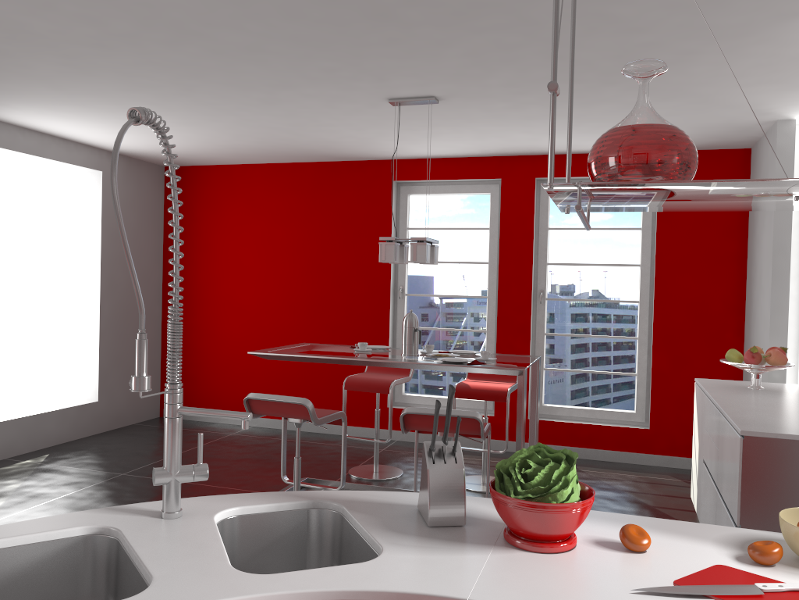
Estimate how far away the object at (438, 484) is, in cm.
166.2
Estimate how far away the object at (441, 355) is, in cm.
426.7
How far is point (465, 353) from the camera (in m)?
4.515
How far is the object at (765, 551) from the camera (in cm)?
143.3
